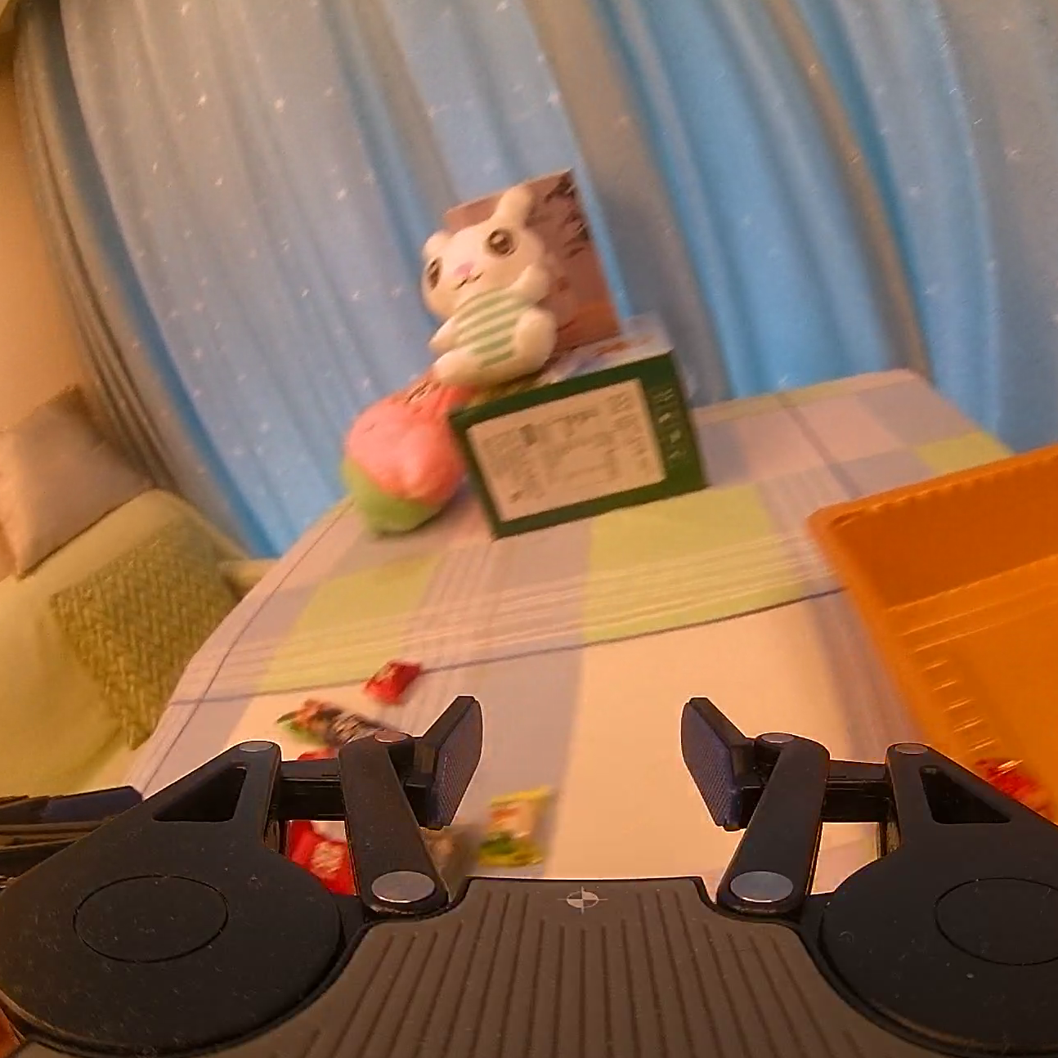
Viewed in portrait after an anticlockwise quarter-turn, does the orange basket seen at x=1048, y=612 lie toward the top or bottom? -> Top
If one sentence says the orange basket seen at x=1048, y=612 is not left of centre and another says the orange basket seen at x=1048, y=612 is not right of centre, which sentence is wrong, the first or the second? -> The second
